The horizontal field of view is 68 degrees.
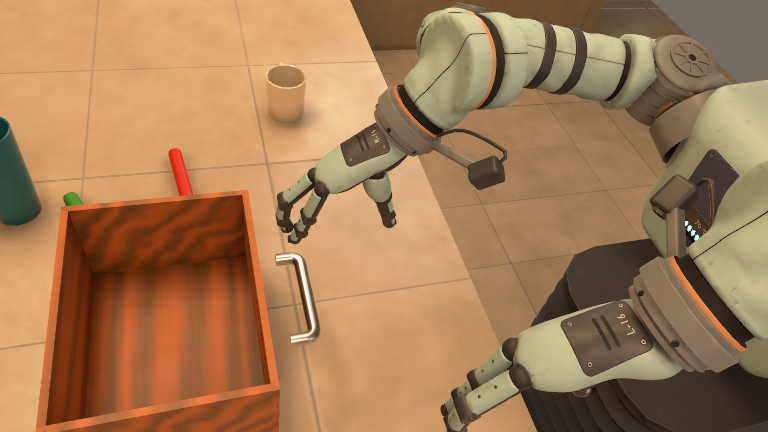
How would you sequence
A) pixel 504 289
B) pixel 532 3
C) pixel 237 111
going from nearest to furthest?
pixel 237 111 < pixel 504 289 < pixel 532 3

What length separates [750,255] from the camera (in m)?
0.272

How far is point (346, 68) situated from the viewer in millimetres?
1246

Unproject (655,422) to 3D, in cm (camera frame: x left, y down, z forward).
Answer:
(-35.9, 27.3, 75.0)

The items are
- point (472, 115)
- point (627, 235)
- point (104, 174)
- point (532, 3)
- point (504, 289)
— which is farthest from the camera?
point (532, 3)

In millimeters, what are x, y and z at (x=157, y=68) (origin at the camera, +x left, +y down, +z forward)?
(460, -299, 1151)

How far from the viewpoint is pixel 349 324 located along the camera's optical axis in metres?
0.828

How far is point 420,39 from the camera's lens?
1.913ft

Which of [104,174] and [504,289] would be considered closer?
[104,174]

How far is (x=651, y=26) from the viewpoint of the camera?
3.558m

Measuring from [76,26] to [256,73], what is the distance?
40.0 cm

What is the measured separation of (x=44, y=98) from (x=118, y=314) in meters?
0.536

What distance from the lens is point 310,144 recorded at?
3.505 feet

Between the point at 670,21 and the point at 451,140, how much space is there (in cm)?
209.8

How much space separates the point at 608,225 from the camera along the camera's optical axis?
91.82 inches

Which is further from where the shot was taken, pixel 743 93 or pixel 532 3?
pixel 532 3

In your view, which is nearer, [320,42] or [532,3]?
[320,42]

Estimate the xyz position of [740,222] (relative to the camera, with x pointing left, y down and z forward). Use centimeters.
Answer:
(-17.9, 0.3, 28.5)

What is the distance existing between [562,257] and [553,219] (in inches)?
7.64

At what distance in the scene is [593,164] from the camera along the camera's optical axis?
2.578 m

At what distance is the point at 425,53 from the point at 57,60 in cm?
96.0

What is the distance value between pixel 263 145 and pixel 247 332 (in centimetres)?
41.2

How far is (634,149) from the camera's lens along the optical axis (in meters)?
2.696
